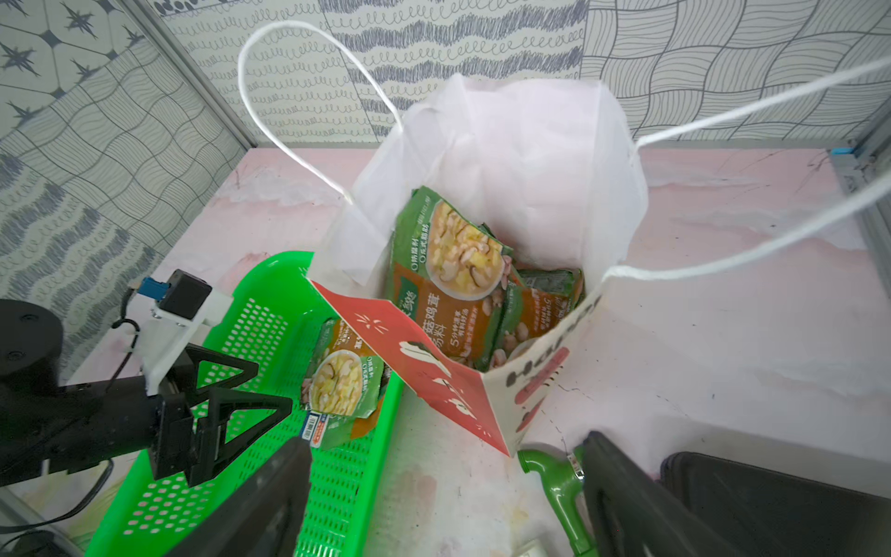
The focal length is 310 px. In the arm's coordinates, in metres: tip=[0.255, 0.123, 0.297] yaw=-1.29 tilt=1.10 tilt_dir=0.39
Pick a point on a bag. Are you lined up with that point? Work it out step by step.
Bag: pixel (524, 149)
Going straight down, the gripper lands at: (499, 494)
Gap right in the picture ≈ 0.056 m
Gap up in the picture ≈ 0.220 m
Picture right, in the arm's axes = (cos(yaw), sin(yaw)) = (cos(-1.29), sin(-1.29)) = (0.277, -0.961)
Picture up, in the arm's axes = (-sin(yaw), cos(yaw)) = (0.961, 0.277)
Move = gap right × picture right + gap up × picture up = 0.056 × (0.277, -0.961) + 0.220 × (0.961, 0.277) = (0.227, 0.007) m
Goal = tip + move = (0.255, 0.123) + (0.227, 0.007) = (0.482, 0.130) m
Length of the move = √(0.227² + 0.007²) = 0.227 m
Lined up (within 0.02 m)? 0.227 ≥ 0.02, so no
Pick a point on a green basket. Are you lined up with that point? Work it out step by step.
Green basket: pixel (267, 331)
Going straight down, the gripper lands at: (499, 494)
Gap right in the picture ≈ -0.305 m
Gap up in the picture ≈ 0.176 m
Picture right, in the arm's axes = (cos(yaw), sin(yaw)) = (cos(-1.29), sin(-1.29)) = (0.277, -0.961)
Picture up, in the arm's axes = (-sin(yaw), cos(yaw)) = (0.961, 0.277)
Move = gap right × picture right + gap up × picture up = -0.305 × (0.277, -0.961) + 0.176 × (0.961, 0.277) = (0.085, 0.342) m
Goal = tip + move = (0.255, 0.123) + (0.085, 0.342) = (0.340, 0.465) m
Length of the move = √(0.085² + 0.342²) = 0.352 m
Lined up (within 0.02 m)? 0.352 ≥ 0.02, so no
